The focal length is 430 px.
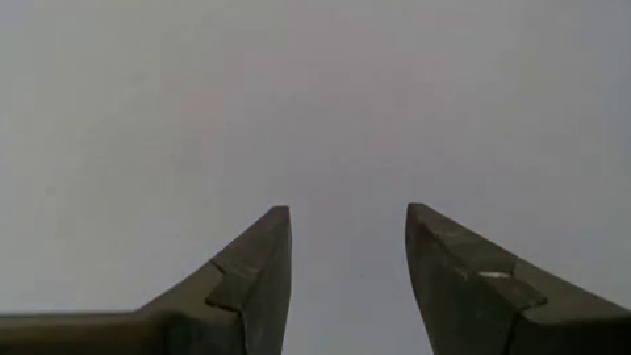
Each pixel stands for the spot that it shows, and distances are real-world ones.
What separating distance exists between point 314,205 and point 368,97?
0.140 feet

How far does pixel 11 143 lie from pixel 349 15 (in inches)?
5.58

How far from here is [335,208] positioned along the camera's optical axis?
15.3cm

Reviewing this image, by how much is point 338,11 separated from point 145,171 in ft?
0.305

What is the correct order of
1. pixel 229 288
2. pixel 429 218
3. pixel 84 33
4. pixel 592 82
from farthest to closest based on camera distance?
pixel 84 33 > pixel 592 82 > pixel 429 218 > pixel 229 288

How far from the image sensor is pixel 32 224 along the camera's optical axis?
16.6cm

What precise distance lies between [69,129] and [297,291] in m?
0.108

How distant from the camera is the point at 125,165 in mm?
162

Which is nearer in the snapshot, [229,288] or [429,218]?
[229,288]

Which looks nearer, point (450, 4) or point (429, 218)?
point (429, 218)

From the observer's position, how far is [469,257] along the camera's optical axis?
79 millimetres

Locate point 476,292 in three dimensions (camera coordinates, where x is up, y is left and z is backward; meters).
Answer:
(-0.019, -0.027, -0.073)

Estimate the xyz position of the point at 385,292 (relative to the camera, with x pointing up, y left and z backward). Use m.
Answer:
(-0.040, -0.024, -0.151)

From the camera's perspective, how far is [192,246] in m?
0.158

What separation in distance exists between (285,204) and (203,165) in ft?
0.112

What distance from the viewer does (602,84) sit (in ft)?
0.469

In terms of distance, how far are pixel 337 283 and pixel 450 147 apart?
0.200 feet

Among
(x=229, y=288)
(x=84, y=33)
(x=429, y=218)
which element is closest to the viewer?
(x=229, y=288)

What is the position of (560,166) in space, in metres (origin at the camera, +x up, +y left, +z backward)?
(0.004, -0.082, -0.144)

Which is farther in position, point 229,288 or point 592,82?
point 592,82

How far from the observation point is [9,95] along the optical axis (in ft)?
0.551

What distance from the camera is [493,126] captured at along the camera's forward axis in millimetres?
147

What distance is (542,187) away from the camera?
145 millimetres
